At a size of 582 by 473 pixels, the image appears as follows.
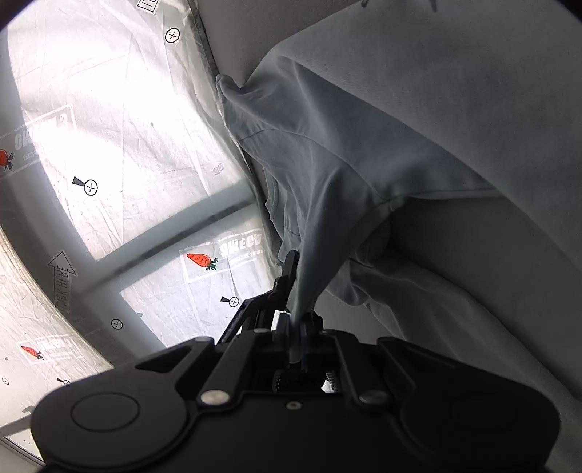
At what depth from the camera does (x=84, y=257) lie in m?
0.40

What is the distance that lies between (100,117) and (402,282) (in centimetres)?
49.5

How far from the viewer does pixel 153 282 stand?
49.9cm

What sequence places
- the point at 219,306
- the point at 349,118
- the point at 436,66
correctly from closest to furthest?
the point at 436,66 → the point at 349,118 → the point at 219,306

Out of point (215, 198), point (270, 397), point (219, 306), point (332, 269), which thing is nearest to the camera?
point (270, 397)

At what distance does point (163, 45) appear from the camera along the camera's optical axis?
0.33 m

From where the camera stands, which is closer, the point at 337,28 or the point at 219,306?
the point at 337,28

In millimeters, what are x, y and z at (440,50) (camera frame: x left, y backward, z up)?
(-58, -75, 81)

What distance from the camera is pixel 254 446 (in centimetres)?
4.2

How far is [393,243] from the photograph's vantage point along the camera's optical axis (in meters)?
0.19

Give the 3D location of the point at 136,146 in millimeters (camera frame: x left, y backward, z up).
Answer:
(275, -378, 182)

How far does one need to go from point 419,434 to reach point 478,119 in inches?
3.99

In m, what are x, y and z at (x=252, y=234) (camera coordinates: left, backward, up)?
(0.096, -0.582, 0.039)

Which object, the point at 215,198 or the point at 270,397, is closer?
the point at 270,397

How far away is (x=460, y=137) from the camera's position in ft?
0.26

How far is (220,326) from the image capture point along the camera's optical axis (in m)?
0.64

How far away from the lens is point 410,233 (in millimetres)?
166

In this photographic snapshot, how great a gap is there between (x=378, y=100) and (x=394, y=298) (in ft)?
0.49

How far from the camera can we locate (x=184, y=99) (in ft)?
1.28

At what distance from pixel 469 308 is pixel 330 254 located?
0.294 ft

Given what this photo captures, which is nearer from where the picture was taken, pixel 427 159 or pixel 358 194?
pixel 427 159

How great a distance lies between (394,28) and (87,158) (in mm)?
479

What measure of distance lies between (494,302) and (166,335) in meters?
0.63
